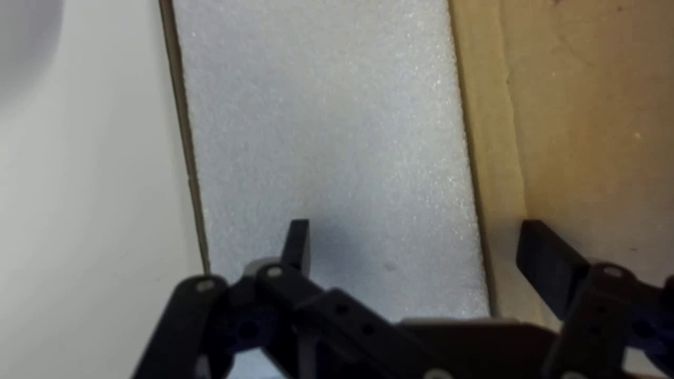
(1) Depth to the white foam-like sheet at (x=331, y=132), please.
A: 30.7 cm
B: 16.9 cm
Solution: B
(2) Depth to the spot at pixel (x=112, y=109), please.
A: 36.3 cm
B: 20.1 cm
Solution: B
(3) Depth to the spot at pixel (x=47, y=91), please.
A: 33.2 cm
B: 19.8 cm
Solution: B
(4) Depth to the spot at pixel (x=523, y=266), please.
A: 15.7 cm
B: 8.8 cm
C: 27.9 cm
D: 49.9 cm
Solution: A
(5) Depth to the spot at pixel (x=141, y=222), please.
A: 5.2 cm
B: 20.4 cm
C: 10.3 cm
D: 40.3 cm
Solution: B
(6) Depth to the spot at pixel (x=445, y=272), please.
A: 37.5 cm
B: 17.0 cm
Solution: B
(7) Tell me if the spot at pixel (x=494, y=30) is nearer to the camera than 10 cm.
A: No
B: Yes
Solution: A
